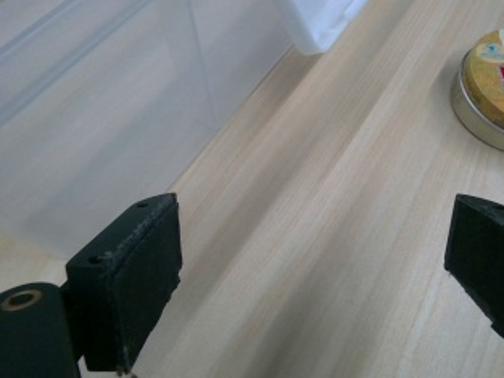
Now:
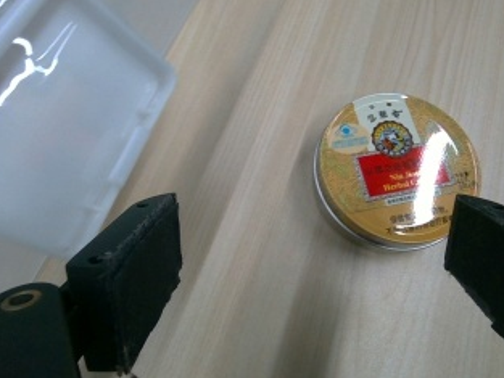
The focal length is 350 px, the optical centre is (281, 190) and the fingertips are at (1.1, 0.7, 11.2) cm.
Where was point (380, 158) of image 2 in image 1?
out of view
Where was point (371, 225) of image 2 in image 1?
out of view
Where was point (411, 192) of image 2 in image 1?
out of view
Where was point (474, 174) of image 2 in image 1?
out of view
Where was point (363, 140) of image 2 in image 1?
out of view
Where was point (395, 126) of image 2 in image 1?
out of view
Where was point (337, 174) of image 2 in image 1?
[483, 74]
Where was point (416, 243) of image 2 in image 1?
out of view
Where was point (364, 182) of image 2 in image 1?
out of view
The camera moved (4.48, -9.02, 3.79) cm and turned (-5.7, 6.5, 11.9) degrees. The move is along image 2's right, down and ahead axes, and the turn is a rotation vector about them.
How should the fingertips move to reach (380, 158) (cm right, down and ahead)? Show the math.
Same point in image 1: out of view, so can't triangulate
Depth: about 14.8 cm
Right of the camera = (x - centre x) * depth / focal length = (380 - 281) * 14.8 / 350 = 4.2 cm
Down from the camera = (y - centre y) * depth / focal length = (158 - 190) * 14.8 / 350 = -1.4 cm
Offset = (right, down, depth) - fingertips = (4.2, -1.4, 14.8) - (1.1, 0.7, 11.2) = (3.1, -2.1, 3.6) cm
Would the fingertips close on that exact spot? no
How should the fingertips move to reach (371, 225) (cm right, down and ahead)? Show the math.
Same point in image 1: out of view, so can't triangulate
Depth: about 13.7 cm
Right of the camera = (x - centre x) * depth / focal length = (371 - 281) * 13.7 / 350 = 3.5 cm
Down from the camera = (y - centre y) * depth / focal length = (225 - 190) * 13.7 / 350 = 1.4 cm
Offset = (right, down, depth) - fingertips = (3.5, 1.4, 13.7) - (1.1, 0.7, 11.2) = (2.4, 0.7, 2.5) cm
Would the fingertips close on that exact spot? no
